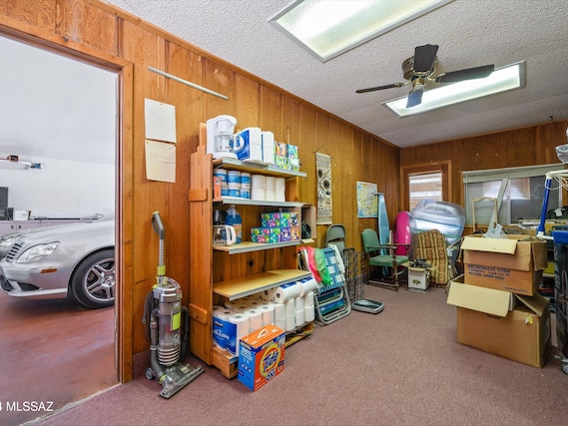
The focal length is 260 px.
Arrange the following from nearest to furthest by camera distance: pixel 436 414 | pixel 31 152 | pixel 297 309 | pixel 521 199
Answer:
pixel 436 414 → pixel 297 309 → pixel 521 199 → pixel 31 152

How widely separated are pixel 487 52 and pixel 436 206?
289 centimetres

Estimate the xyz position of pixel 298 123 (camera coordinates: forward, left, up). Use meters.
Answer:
(3.13, -0.18, 1.08)

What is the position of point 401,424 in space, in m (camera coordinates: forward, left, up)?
(1.38, -0.63, -1.12)

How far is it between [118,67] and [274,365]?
2275mm

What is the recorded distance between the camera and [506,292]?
1.96 metres

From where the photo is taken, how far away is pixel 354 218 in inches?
160

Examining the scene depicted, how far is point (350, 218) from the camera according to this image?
399 centimetres

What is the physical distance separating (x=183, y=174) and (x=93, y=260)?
1.80m

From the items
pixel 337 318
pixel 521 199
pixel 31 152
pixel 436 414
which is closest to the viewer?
pixel 436 414

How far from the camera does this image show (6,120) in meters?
3.70

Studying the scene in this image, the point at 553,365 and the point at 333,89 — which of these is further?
the point at 333,89

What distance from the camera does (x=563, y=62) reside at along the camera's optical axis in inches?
91.7

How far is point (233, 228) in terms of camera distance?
194cm

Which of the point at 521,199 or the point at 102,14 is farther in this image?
the point at 521,199

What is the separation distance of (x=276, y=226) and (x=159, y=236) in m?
0.92

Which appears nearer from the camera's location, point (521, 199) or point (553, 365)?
point (553, 365)

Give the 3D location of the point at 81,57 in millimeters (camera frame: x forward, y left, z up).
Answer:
(1634, 1263, 971)

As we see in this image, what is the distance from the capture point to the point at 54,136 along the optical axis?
445 centimetres

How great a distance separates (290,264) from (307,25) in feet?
6.65

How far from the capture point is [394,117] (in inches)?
146

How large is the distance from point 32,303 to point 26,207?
403 cm

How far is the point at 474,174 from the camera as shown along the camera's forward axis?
15.0ft
